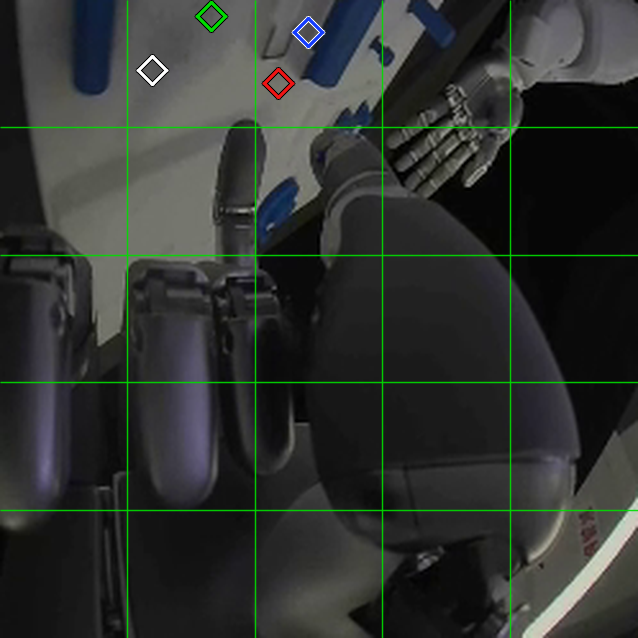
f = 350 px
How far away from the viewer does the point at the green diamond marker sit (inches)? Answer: 4.5 inches
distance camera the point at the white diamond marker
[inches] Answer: 4.5 inches
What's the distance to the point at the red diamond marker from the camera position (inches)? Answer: 7.5 inches
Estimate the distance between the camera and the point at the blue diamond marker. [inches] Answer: 6.2 inches
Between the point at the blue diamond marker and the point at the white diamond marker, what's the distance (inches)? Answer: 3.5 inches
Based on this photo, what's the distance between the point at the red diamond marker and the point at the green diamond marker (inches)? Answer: 3.2 inches
